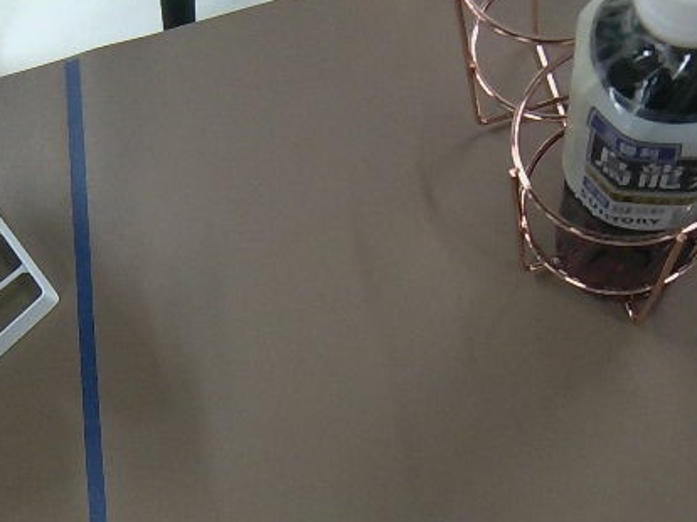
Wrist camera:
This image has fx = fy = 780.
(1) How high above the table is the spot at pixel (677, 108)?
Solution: It's 181 millimetres up.
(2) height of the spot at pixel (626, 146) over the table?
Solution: Its height is 169 millimetres.
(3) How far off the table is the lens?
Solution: The camera is at 390 millimetres.
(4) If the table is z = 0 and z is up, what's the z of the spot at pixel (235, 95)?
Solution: Its height is 0 millimetres.
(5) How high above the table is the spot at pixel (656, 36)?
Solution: Its height is 198 millimetres.
